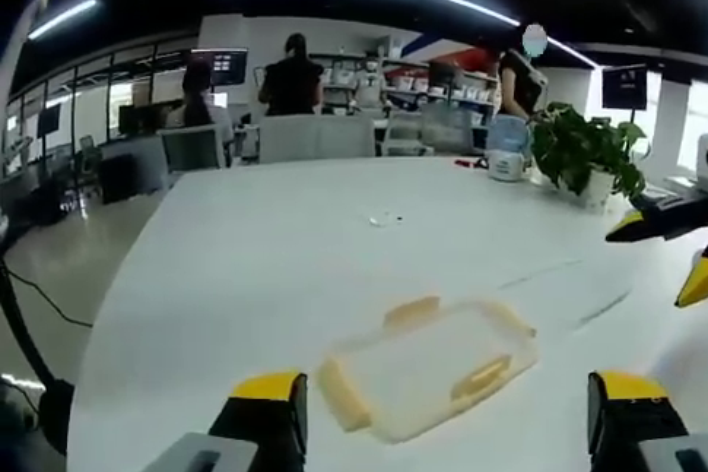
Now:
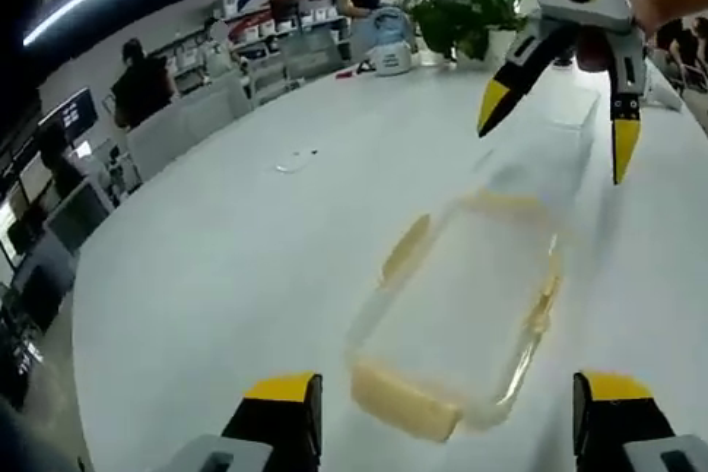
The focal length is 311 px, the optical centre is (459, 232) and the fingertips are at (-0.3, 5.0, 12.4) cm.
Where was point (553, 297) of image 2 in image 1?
[486, 391]
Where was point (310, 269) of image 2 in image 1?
[344, 295]
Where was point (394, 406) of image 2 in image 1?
[336, 393]
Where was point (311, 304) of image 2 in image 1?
[329, 316]
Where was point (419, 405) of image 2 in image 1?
[350, 399]
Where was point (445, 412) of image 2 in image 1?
[361, 410]
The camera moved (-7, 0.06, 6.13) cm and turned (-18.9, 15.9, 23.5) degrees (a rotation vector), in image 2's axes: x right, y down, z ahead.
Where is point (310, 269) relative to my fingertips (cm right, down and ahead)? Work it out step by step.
In image 1: (344, 295)
Lens distortion: too large to triangulate
Estimated depth ≈ 23.5 cm
Right of the camera ≈ -12.3 cm
Down from the camera ≈ 3.1 cm
From the fingertips = (right, down, depth) - fingertips = (-12.3, 3.1, 23.5) - (-0.3, 5.0, 12.4) = (-12.0, -1.9, 11.1) cm
If I closed now, would that point be between the fingertips? no
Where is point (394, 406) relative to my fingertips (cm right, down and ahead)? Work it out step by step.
In image 1: (336, 393)
Lens distortion: significant, but it mostly cancels in the depth
Corrected for the turn = (336, 393) rotated by (18.9, -15.9, -23.5) degrees = (307, 342)
Disparity in x = 307 - 394 = -87 px
Pixels from centre = 307 - 459 = -152 px
Depth = (focal length * move right - pixels from centre * move ahead) / disparity = (311 * (-7) - (-152) * 6.13) / (-87) = (-2177 - (-931.76)) / (-87) = -1245.24 / (-87) = 14.3 cm
Right of the camera ≈ -3.4 cm
Down from the camera ≈ 9.2 cm
From the fingertips = (right, down, depth) - fingertips = (-3.4, 9.2, 14.3) - (-0.3, 5.0, 12.4) = (-3.1, 4.2, 1.9) cm
If I closed now, would that point be between the fingertips? no
